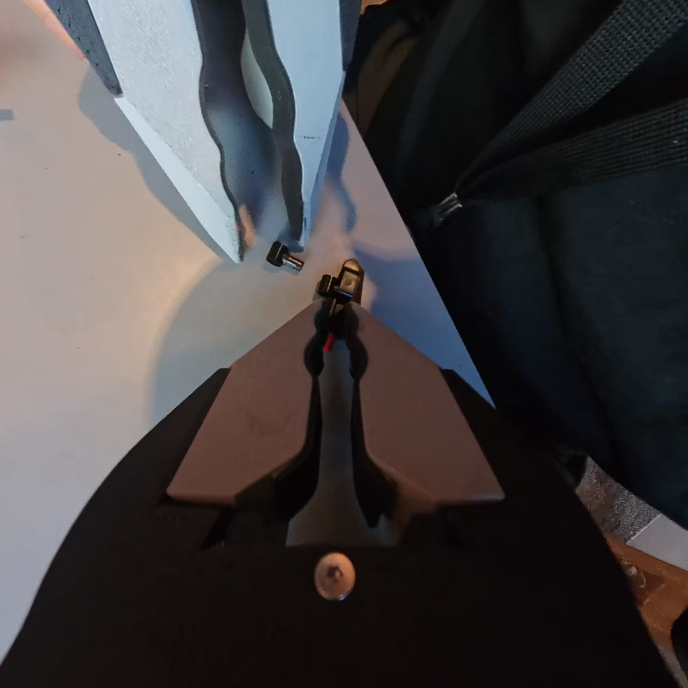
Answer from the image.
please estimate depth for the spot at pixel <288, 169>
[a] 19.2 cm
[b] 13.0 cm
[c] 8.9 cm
[b] 13.0 cm
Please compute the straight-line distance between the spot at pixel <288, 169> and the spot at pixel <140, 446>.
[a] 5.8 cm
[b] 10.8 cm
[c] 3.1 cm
[b] 10.8 cm
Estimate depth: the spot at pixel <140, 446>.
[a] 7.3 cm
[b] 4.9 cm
[a] 7.3 cm
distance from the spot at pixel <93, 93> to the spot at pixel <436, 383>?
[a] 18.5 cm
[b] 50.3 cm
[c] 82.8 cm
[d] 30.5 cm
[a] 18.5 cm
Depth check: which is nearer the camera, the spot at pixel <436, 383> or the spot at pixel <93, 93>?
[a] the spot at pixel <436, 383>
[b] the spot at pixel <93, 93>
[a] the spot at pixel <436, 383>
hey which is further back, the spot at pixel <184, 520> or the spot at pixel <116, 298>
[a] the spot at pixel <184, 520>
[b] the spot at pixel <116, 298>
[b] the spot at pixel <116, 298>
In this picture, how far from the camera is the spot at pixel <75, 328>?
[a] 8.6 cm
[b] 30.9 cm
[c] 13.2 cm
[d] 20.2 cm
[c] 13.2 cm
